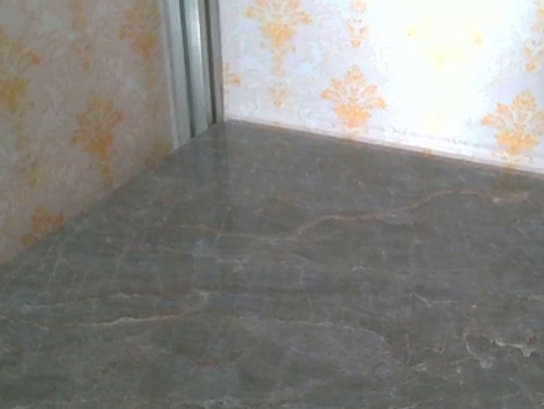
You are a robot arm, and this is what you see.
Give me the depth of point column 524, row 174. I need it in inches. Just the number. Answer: 18.4
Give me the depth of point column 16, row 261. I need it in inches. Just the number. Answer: 14.6
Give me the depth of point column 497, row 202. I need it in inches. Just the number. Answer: 16.7
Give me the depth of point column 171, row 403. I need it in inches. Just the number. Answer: 10.4
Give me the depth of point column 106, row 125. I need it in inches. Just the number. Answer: 19.1
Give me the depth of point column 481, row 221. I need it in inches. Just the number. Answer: 15.8
